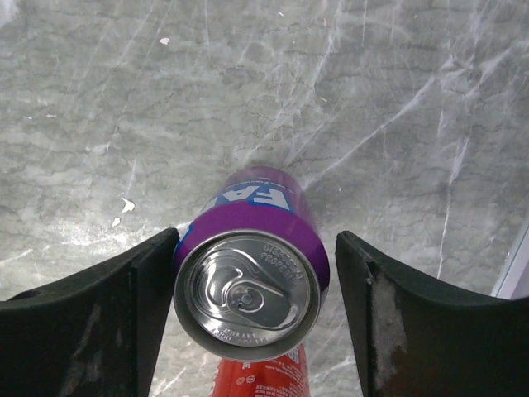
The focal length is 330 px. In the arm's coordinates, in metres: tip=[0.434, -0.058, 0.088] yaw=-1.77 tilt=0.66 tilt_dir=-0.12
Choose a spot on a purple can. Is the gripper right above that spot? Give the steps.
Purple can: pixel (252, 262)
Where the gripper would land: (263, 232)
Offset right in the image ≈ -0.001 m
Offset up in the image ≈ 0.000 m
Image right, in the arm's axes = (cos(yaw), sin(yaw)) = (cos(-1.77), sin(-1.77)) = (-0.198, -0.980)
Image up, in the arm's axes = (-sin(yaw), cos(yaw)) = (0.980, -0.198)
Move = offset right * image right + offset up * image up = -0.001 * (-0.198, -0.980) + 0.000 * (0.980, -0.198) = (0.000, 0.001) m
Goal = tip + move = (0.434, -0.058) + (0.000, 0.001) = (0.434, -0.057) m
Length of the move = sqrt(0.000^2 + 0.001^2) = 0.001 m
Lined up (within 0.02 m)? 0.001 < 0.02, so yes
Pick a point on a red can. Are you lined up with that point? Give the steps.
Red can: pixel (282, 376)
Where the gripper would land: (263, 232)
Offset right in the image ≈ 0.010 m
Offset up in the image ≈ -0.098 m
Image right, in the arm's axes = (cos(yaw), sin(yaw)) = (cos(-1.77), sin(-1.77)) = (-0.198, -0.980)
Image up, in the arm's axes = (-sin(yaw), cos(yaw)) = (0.980, -0.198)
Move = offset right * image right + offset up * image up = 0.010 * (-0.198, -0.980) + (-0.098) * (0.980, -0.198) = (-0.098, 0.010) m
Goal = tip + move = (0.434, -0.058) + (-0.098, 0.010) = (0.336, -0.048) m
Length of the move = sqrt((-0.098)^2 + 0.010^2) = 0.099 m
Lined up (within 0.02 m)? 0.099 >= 0.02, so no
